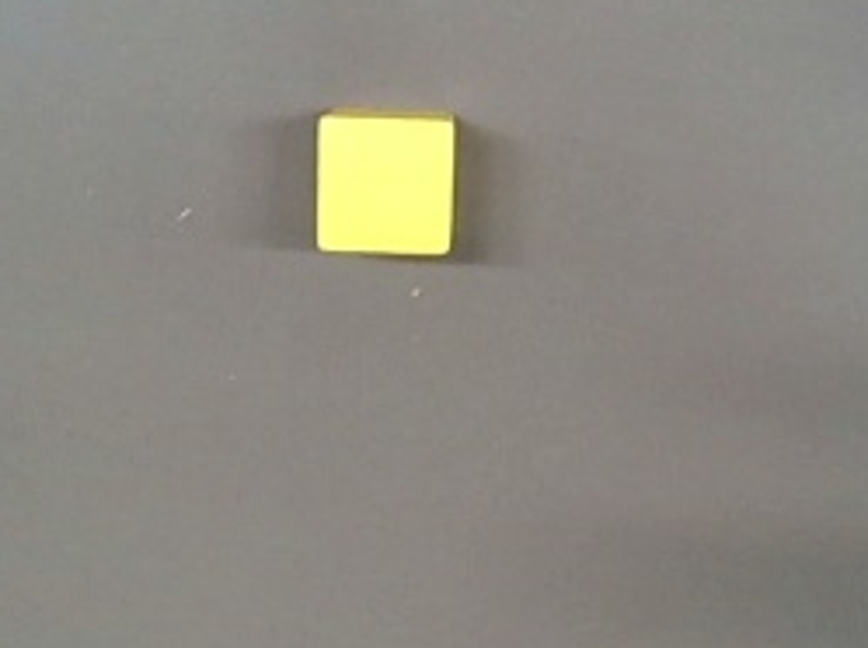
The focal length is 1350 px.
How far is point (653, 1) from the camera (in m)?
0.525
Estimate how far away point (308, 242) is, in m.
0.547
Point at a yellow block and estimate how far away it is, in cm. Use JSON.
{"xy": [381, 158], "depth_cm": 49.5}
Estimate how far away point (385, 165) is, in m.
0.496
